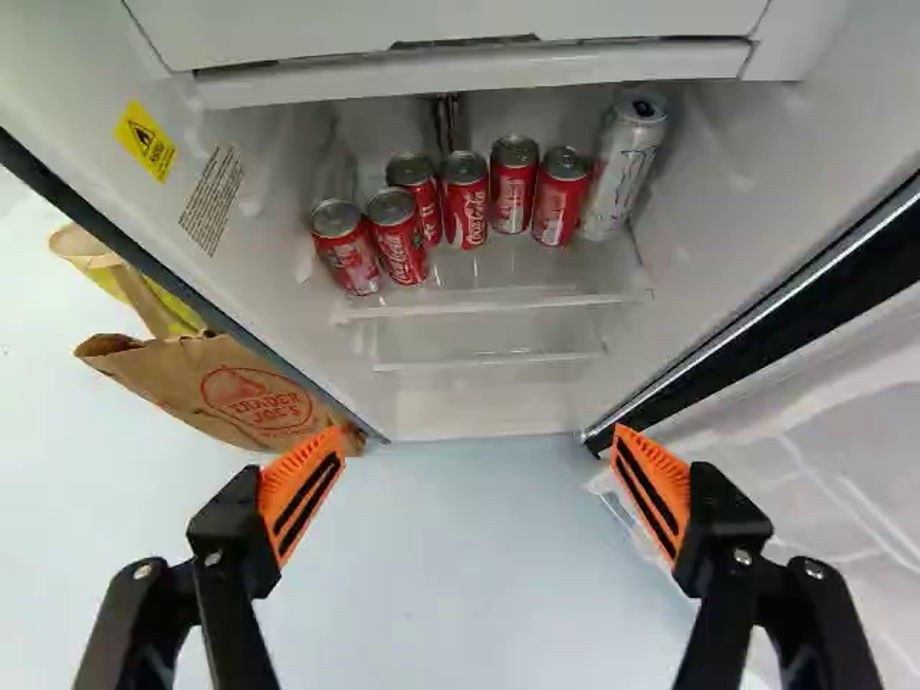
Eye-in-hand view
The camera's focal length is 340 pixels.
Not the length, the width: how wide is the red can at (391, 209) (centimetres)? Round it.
4 centimetres
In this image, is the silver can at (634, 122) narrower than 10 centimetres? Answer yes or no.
Yes
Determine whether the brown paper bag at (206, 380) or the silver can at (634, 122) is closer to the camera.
The silver can
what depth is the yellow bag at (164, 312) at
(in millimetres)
754 millimetres
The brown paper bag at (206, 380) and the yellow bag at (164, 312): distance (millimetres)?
352 millimetres
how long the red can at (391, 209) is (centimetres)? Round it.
10 centimetres
